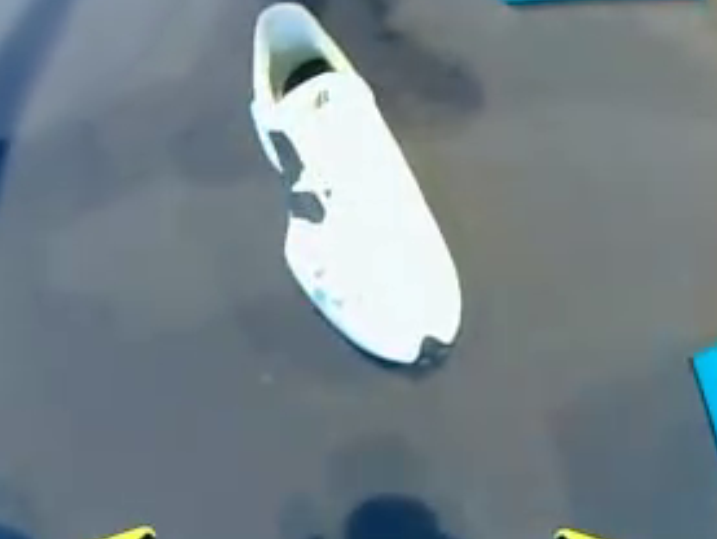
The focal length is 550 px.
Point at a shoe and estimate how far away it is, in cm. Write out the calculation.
Location: (361, 208)
Opposite edges: (289, 212), (402, 155)
Size in pixels = sqrt((402 - 289)^2 + (212 - 155)^2) = 127 px
True size ≈ 9.0 cm
Depth = focal length * true size / size in pixels = 550 * 9.0 / 127 = 39.0 cm
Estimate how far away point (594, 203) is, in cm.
43.8
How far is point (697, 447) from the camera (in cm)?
38.9
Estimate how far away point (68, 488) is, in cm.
40.1
